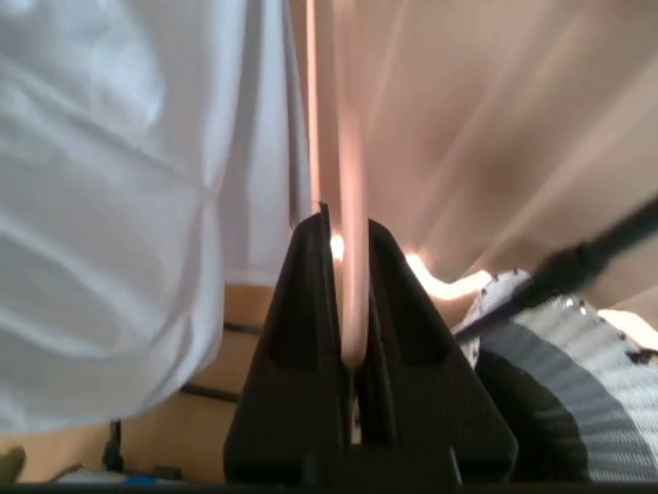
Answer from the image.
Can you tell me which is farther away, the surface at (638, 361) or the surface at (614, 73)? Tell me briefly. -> The surface at (638, 361) is farther.
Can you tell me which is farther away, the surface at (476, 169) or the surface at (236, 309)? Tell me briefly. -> The surface at (236, 309) is farther.
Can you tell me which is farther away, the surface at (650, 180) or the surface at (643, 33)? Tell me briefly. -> The surface at (650, 180) is farther.
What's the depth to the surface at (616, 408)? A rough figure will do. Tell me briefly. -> Maybe 72 cm.
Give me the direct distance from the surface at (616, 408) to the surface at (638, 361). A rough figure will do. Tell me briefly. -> About 10 cm.
